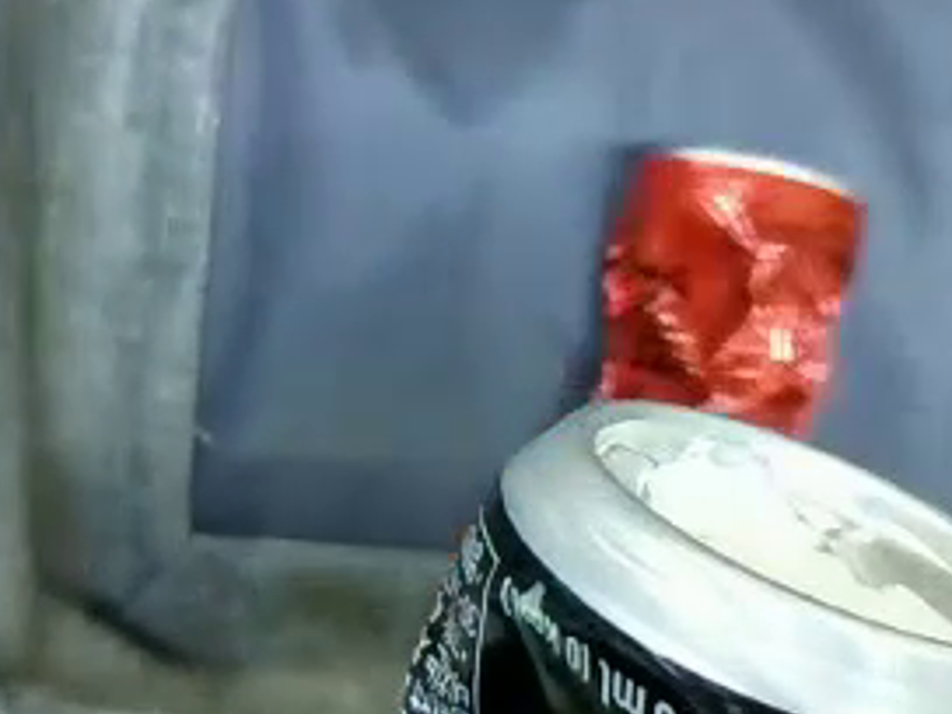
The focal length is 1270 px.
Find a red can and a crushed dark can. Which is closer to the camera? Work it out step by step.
Red can: pixel (733, 250), depth ≈ 24.6 cm
Crushed dark can: pixel (740, 705), depth ≈ 8.6 cm
Depths: 8.6 < 24.6
Answer: crushed dark can
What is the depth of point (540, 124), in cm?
28.1
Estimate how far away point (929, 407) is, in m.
0.299
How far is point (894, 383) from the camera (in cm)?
29.7
